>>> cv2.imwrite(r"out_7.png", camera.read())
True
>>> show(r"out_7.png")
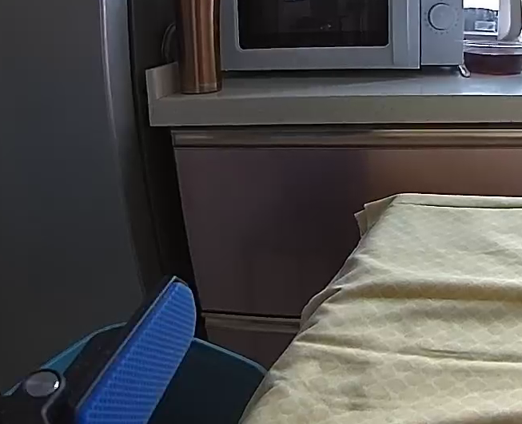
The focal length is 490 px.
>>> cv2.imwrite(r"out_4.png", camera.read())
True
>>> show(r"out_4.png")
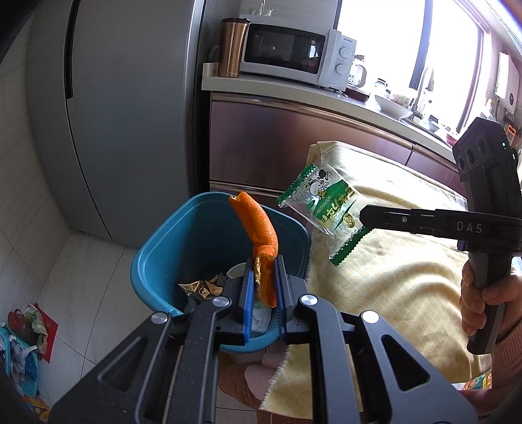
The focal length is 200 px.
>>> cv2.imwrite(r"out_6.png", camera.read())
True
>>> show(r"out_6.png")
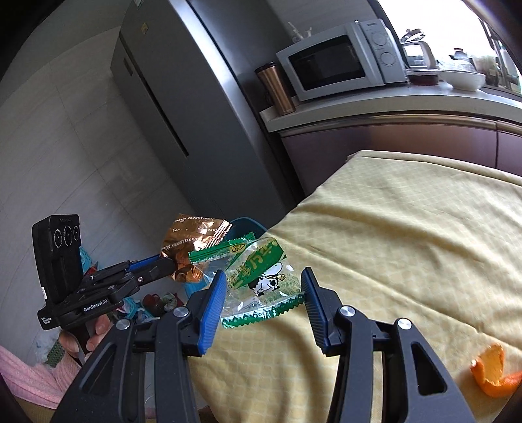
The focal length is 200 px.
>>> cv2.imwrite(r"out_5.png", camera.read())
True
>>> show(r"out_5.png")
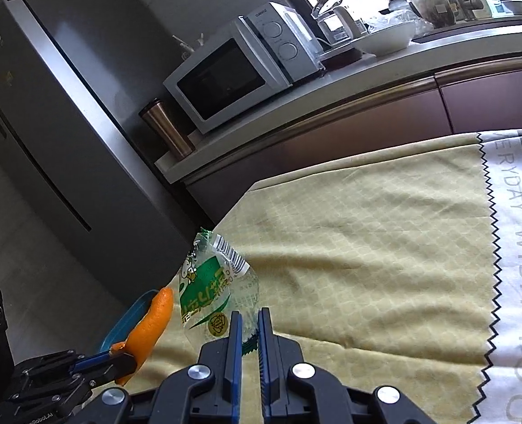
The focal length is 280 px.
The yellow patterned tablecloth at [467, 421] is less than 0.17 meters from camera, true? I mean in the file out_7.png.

no

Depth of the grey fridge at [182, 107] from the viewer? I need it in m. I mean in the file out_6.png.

0.719

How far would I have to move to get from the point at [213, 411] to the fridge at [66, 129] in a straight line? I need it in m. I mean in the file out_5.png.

0.937

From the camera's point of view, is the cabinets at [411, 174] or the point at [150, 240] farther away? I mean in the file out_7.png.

point at [150, 240]

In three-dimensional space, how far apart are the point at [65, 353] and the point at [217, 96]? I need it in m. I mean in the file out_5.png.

0.810

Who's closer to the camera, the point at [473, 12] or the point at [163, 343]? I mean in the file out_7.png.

point at [163, 343]

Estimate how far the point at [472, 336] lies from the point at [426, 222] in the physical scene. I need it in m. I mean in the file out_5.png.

0.112

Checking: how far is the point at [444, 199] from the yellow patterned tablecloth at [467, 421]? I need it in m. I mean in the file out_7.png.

0.309

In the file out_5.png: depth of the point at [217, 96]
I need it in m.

0.817

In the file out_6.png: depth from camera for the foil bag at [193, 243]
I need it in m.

0.189

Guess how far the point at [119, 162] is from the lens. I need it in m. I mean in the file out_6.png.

1.079

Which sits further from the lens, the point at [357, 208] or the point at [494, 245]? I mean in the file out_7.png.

point at [357, 208]

